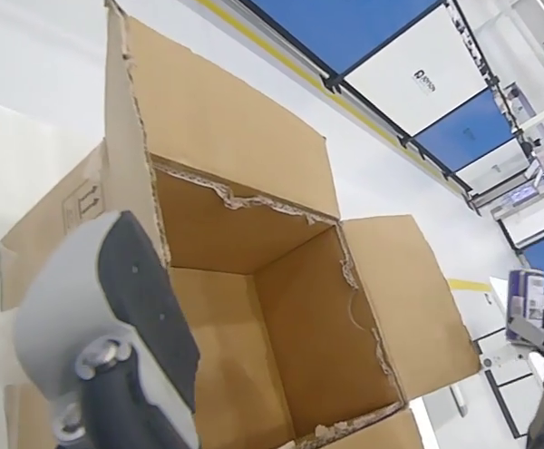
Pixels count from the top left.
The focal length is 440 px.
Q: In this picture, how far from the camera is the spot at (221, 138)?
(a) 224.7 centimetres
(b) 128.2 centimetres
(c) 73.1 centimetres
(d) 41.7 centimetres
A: d
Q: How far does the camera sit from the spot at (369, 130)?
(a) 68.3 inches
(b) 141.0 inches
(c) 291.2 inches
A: b
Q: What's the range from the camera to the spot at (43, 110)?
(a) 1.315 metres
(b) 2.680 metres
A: a
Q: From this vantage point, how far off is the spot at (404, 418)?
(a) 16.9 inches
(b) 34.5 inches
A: a
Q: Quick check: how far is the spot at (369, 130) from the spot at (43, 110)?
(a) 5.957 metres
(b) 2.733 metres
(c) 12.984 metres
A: b
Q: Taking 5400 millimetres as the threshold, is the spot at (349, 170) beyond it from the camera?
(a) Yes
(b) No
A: b
